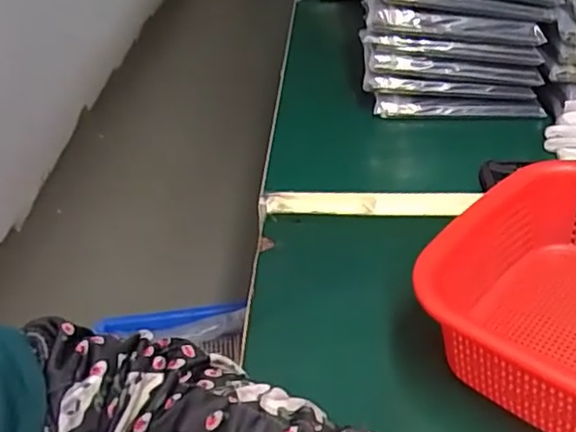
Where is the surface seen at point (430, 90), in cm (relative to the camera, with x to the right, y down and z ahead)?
(15.7, -13.7, 64.0)

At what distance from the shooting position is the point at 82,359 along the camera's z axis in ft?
1.00

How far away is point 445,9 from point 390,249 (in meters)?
0.28

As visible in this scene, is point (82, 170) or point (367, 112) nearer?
point (367, 112)

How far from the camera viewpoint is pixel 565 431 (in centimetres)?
31.3

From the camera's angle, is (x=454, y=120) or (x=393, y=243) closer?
(x=393, y=243)

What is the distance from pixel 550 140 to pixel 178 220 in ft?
5.34

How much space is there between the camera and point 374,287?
46.3 cm

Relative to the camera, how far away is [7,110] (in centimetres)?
170.7

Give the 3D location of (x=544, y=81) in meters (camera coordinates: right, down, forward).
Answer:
(0.280, -0.147, 0.617)

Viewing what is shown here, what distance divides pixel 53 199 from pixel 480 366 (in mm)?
1749

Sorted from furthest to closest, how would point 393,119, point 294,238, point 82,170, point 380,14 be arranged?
point 82,170 > point 393,119 > point 380,14 > point 294,238

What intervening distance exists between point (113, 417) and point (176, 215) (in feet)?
6.08

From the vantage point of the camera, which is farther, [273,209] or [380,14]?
[380,14]

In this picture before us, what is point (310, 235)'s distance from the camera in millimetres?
500

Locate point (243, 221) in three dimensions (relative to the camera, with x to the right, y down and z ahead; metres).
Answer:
(-0.141, 0.013, 2.245)

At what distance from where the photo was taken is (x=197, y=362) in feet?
1.06

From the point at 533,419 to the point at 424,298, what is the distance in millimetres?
90

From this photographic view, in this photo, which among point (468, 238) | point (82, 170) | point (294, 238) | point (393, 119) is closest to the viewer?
point (468, 238)

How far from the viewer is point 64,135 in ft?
6.34

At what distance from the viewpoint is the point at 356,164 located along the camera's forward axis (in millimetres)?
704

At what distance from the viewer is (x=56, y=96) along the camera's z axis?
187.0 cm

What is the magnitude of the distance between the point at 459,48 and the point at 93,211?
155.6 cm
